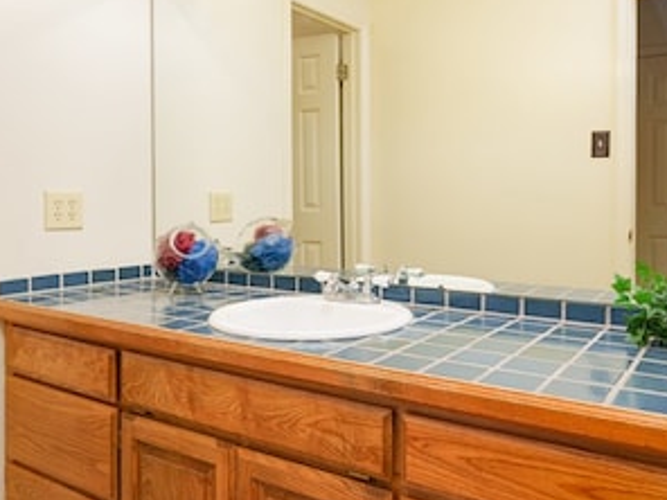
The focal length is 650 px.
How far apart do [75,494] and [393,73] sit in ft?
4.46

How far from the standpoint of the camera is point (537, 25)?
1496 millimetres

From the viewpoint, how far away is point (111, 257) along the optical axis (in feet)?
6.97

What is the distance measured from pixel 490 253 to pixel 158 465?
3.02ft

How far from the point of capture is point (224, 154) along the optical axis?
6.91 ft

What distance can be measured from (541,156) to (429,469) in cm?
82

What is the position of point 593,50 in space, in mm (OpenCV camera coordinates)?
(595, -457, 1426)

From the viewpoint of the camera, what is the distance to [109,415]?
1.55 m

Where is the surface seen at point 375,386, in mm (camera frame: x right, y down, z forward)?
(72, 224, 1087)

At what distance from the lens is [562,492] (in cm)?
93

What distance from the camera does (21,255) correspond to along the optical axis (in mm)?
1887

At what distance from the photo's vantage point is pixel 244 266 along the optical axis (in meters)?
2.02

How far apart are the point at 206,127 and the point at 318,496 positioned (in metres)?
1.34

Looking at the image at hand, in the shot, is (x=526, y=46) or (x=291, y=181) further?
(x=291, y=181)

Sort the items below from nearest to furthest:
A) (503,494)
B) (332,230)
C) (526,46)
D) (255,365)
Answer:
1. (503,494)
2. (255,365)
3. (526,46)
4. (332,230)

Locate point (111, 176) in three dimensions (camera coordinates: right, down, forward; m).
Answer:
(-0.71, -0.24, 2.10)

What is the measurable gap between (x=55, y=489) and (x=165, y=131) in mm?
1135

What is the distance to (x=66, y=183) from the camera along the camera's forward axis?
6.49 feet

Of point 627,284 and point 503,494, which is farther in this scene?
point 627,284

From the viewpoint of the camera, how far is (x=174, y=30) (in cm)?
216

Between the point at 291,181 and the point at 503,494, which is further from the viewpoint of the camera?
the point at 291,181

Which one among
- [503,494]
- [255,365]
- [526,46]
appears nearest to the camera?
[503,494]

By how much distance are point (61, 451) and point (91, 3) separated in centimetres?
132
